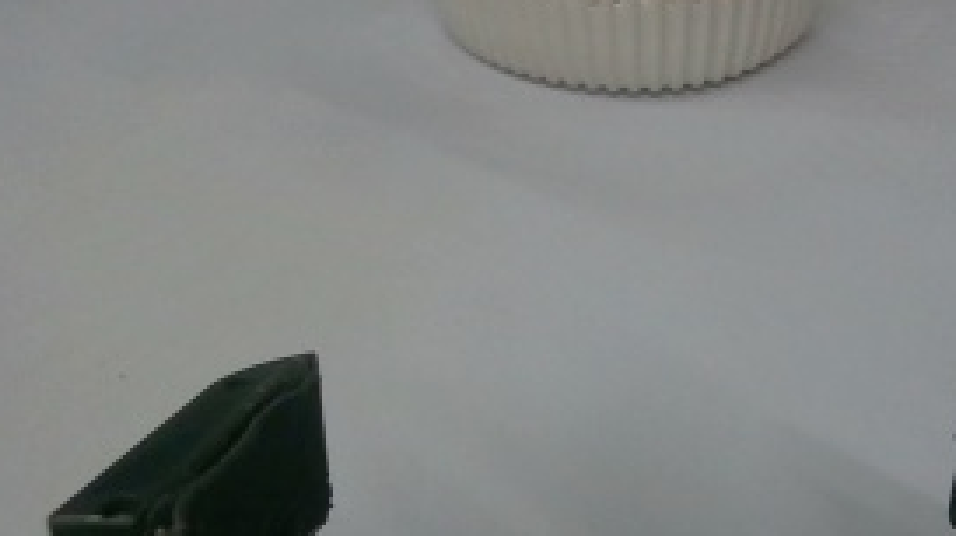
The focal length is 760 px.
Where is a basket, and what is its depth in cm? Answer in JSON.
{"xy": [593, 12], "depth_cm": 23.5}
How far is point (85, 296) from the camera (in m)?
0.208
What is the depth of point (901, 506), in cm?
14.5
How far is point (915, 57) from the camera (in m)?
0.263
